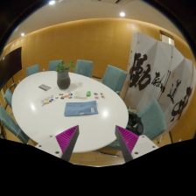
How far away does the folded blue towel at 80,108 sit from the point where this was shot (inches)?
30.3 inches
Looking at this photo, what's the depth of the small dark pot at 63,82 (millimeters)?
947 millimeters
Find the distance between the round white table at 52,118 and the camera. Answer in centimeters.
63.0 centimeters
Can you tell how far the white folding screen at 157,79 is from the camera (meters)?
1.070 meters
